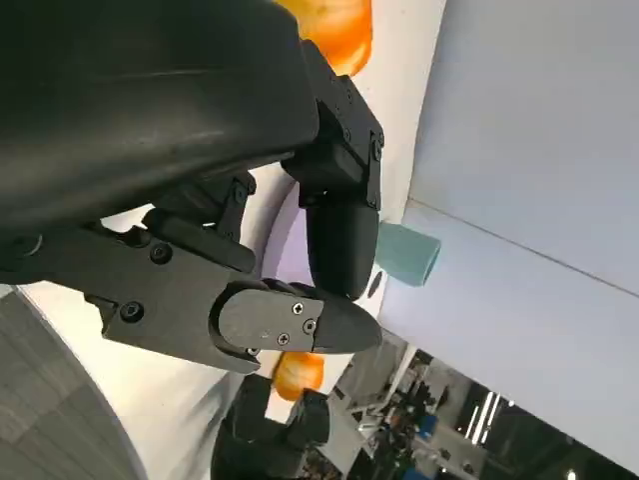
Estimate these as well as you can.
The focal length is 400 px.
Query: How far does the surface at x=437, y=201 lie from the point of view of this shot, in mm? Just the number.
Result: 692
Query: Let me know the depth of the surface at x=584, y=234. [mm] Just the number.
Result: 568
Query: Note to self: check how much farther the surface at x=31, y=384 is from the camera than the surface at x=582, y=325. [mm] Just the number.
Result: 308
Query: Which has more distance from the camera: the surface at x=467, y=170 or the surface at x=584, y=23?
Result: surface at x=467, y=170
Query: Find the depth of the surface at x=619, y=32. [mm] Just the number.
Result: 428
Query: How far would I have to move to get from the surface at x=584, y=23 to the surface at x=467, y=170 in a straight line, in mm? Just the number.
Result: 239
